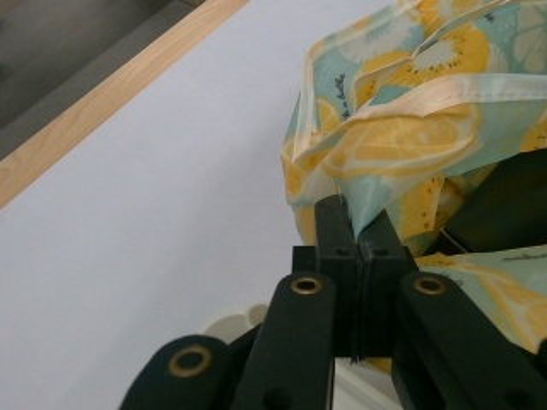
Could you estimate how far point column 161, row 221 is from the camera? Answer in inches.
11.3 inches

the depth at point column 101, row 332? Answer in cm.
25.2 centimetres

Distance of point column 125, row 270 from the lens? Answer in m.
0.272 metres

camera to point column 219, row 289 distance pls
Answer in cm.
24.9 centimetres

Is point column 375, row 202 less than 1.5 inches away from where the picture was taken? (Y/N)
N

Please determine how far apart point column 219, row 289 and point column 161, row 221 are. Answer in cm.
7.5 centimetres

